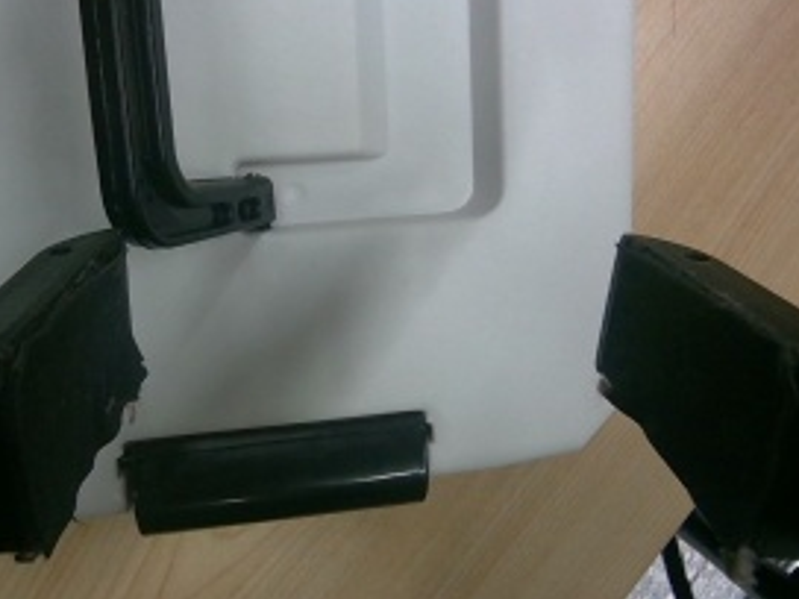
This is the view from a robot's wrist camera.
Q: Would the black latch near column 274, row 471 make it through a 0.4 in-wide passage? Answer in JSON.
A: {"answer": false}
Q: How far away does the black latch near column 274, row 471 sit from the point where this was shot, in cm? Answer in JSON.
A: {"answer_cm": 14.4}
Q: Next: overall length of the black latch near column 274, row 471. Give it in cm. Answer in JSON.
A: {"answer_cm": 6.9}
